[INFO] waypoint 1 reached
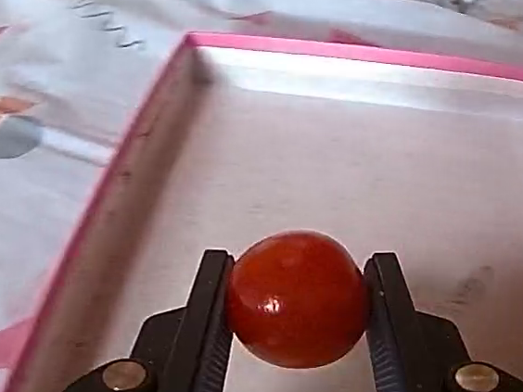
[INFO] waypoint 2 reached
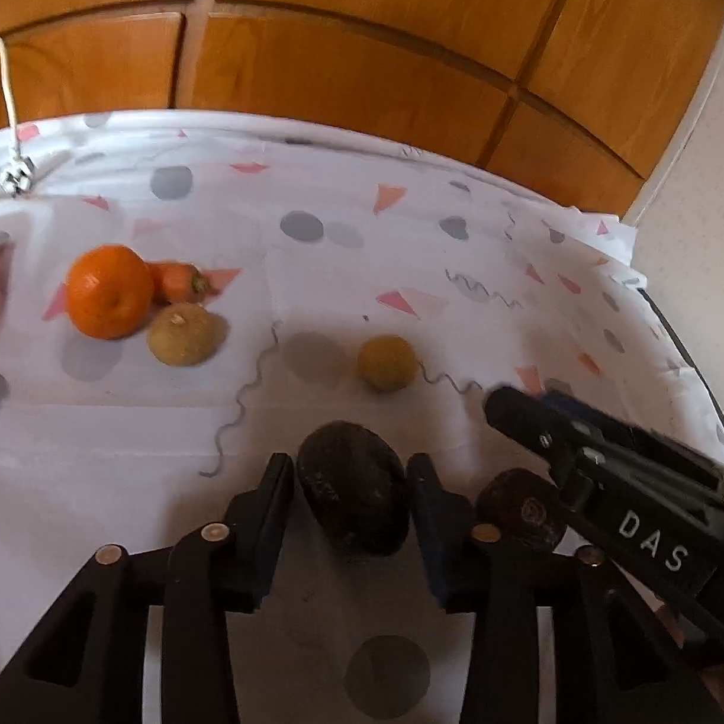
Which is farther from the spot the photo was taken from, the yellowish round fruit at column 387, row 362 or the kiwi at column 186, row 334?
yellowish round fruit
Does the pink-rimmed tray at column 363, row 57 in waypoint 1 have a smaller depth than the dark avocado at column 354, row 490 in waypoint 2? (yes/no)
No.
